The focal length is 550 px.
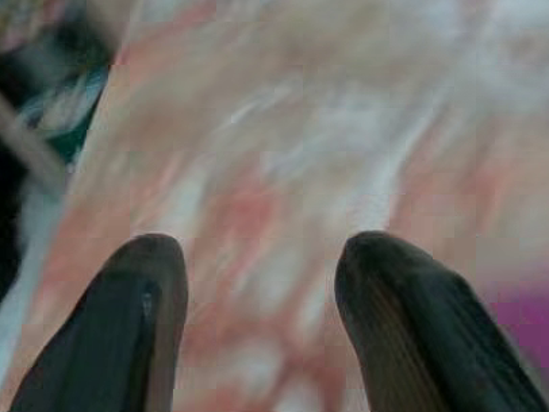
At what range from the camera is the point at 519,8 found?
343mm

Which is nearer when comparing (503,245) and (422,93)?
(503,245)

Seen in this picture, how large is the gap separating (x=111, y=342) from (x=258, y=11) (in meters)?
0.44

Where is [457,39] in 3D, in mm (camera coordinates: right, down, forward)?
(109, -100, 345)

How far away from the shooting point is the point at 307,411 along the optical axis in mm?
225

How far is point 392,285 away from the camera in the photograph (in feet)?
0.26

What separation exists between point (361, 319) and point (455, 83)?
0.845 ft

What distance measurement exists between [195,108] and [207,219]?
4.63 inches

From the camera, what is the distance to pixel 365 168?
0.30 meters

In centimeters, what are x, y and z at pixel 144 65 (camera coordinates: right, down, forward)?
(-11.6, -12.5, 48.4)

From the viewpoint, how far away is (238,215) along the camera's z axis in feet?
1.03

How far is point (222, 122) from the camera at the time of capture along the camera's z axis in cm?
38.0

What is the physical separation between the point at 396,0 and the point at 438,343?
373mm

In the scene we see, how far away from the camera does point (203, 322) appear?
273mm

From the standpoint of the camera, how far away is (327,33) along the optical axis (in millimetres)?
405

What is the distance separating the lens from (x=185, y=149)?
0.38 metres

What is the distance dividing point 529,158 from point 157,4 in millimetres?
424

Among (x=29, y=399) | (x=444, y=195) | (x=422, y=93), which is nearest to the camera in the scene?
(x=29, y=399)

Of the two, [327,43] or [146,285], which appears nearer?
[146,285]

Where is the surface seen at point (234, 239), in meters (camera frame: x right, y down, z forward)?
(-0.022, 0.018, 0.302)

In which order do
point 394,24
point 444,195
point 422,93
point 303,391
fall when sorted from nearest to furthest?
point 303,391 → point 444,195 → point 422,93 → point 394,24

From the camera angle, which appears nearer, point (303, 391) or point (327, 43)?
point (303, 391)

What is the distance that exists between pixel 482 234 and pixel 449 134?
0.221 ft
